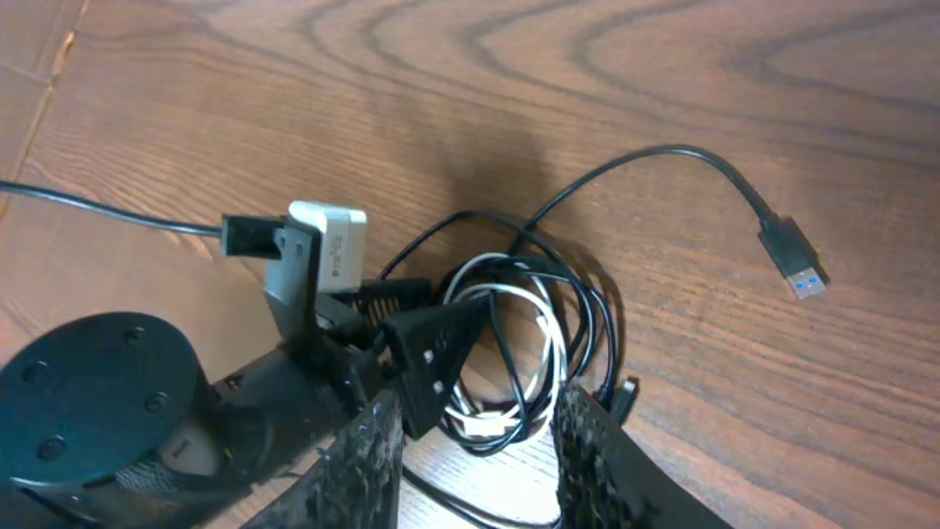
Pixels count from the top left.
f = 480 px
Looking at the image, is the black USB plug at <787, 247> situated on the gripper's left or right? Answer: Right
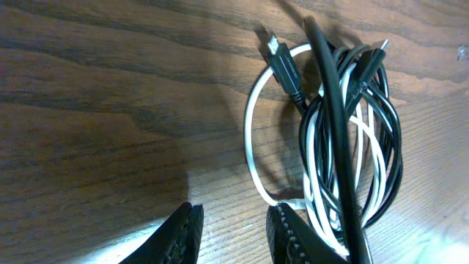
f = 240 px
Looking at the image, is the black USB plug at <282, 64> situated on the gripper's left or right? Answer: Right
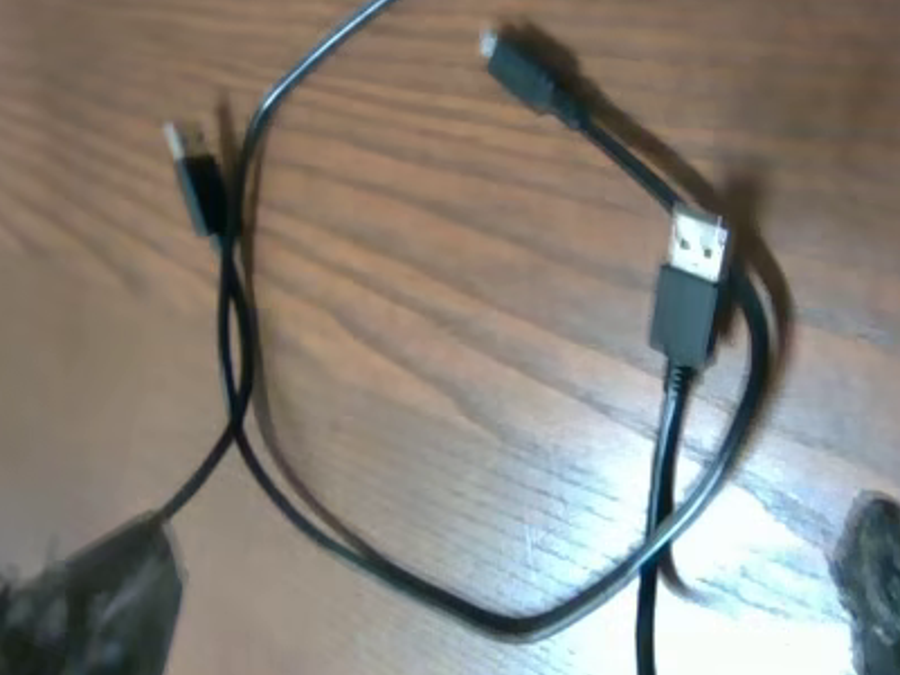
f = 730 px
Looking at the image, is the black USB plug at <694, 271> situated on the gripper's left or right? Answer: Right
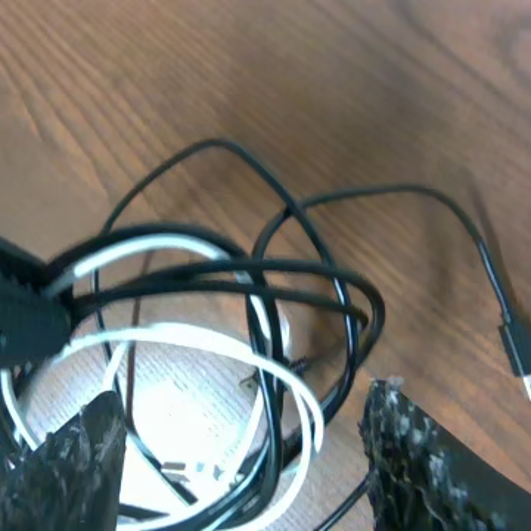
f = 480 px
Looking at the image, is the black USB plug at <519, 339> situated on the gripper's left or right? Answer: Right
